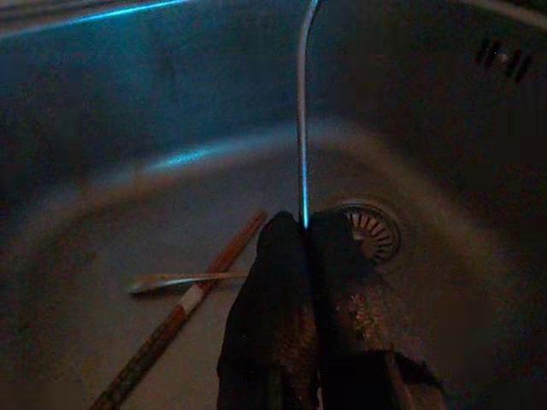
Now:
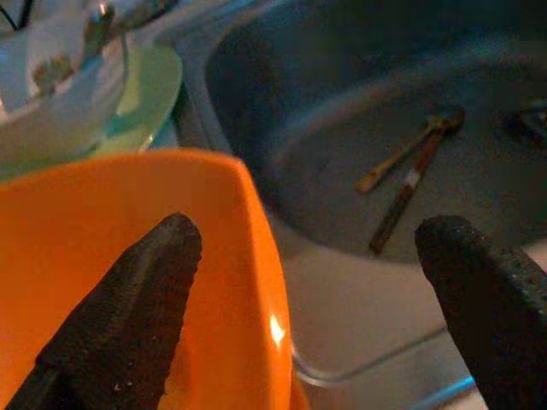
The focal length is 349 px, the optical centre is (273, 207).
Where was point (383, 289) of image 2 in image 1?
out of view
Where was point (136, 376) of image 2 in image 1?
on the gripper
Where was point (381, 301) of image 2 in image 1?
out of view
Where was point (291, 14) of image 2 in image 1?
[41, 57]
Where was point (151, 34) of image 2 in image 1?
out of view
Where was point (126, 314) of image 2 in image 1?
on the gripper
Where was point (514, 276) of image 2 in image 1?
on the gripper
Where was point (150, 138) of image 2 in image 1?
out of view
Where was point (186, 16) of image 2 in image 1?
out of view
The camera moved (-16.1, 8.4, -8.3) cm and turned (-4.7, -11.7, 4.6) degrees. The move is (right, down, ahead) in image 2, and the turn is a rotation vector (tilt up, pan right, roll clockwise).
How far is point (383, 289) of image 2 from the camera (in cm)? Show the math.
Match in image 1: out of view, so can't triangulate
Depth ≈ 16.0 cm
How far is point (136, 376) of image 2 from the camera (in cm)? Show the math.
Match in image 1: it moves with the camera, so can't triangulate
Depth ≈ 6.5 cm
